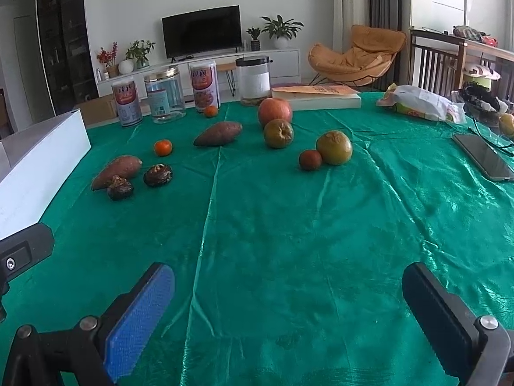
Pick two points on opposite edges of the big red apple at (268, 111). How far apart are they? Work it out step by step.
Physical size ≈ 6.3 cm
Endpoints: (257, 113), (291, 108)
Apparent size = √((291 - 257)² + (113 - 108)²) = 34 px
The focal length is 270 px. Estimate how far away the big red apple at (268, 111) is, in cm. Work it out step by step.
Distance from the camera = focal length · physical size / apparent size = 270 · 6.3 / 34 = 50.0 cm
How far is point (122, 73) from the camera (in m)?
2.455
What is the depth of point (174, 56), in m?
2.575
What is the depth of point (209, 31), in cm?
249.8
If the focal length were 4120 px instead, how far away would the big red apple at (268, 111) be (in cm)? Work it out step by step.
Distance from the camera = focal length · physical size / apparent size = 4120 · 6.3 / 34 = 763.4 cm
